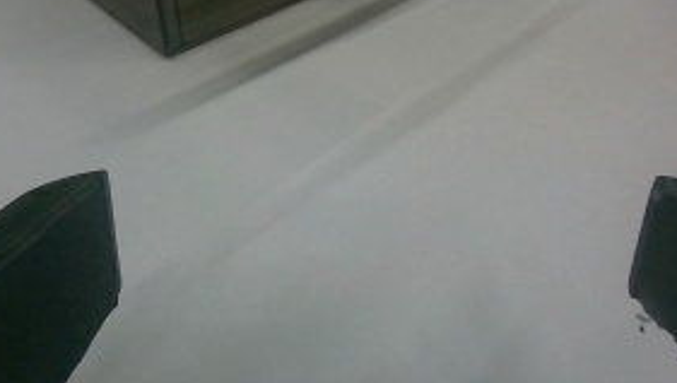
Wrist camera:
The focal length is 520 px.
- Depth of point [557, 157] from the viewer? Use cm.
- Somewhere near 21.8cm.
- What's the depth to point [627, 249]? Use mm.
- It's roughly 190mm from the lens.
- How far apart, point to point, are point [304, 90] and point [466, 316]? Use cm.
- Straight line: 12.1cm.
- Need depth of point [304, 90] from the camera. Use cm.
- Its depth is about 23.3cm.
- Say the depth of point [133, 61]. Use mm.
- About 236mm.
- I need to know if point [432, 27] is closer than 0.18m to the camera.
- no
